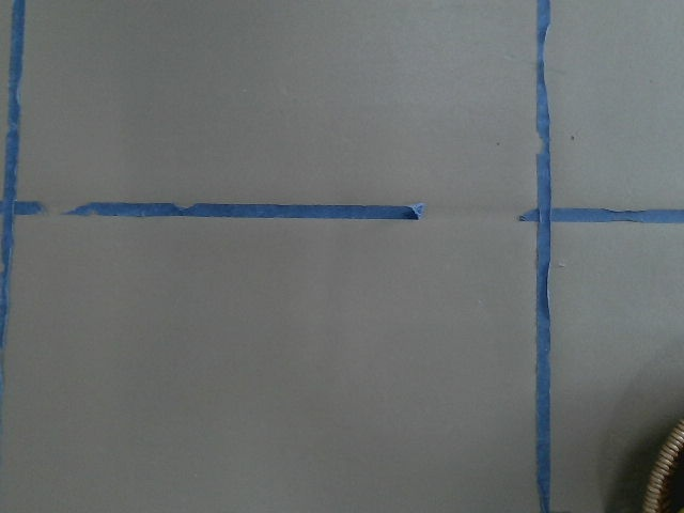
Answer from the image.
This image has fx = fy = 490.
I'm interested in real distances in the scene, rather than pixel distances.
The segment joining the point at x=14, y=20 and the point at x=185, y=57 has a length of 136 mm.
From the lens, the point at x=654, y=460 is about 350 mm away.
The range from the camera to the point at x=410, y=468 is 352 mm.
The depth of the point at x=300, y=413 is 356 mm.
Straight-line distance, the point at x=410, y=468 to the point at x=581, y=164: 254 mm.
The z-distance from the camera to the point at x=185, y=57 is 372 mm.
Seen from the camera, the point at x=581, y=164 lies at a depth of 363 mm.
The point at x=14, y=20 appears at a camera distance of 375 mm.
